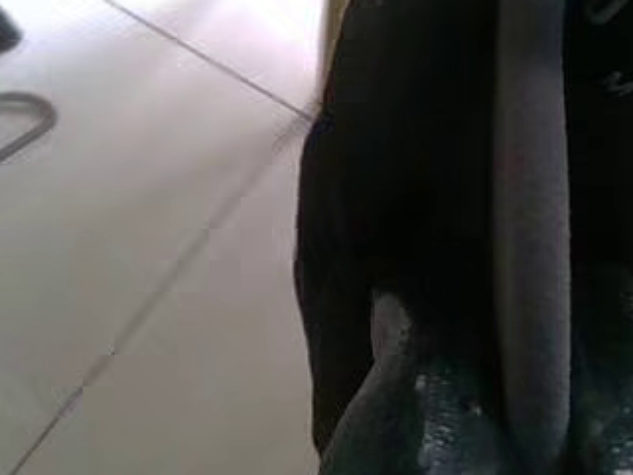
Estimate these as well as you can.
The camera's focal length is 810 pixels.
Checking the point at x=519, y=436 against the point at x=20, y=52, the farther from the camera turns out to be the point at x=20, y=52.
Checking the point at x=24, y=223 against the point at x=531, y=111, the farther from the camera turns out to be the point at x=24, y=223.
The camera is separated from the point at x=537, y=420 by 2.4 inches.
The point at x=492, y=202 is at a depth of 2.8 inches.
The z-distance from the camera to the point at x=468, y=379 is 2.6 inches.
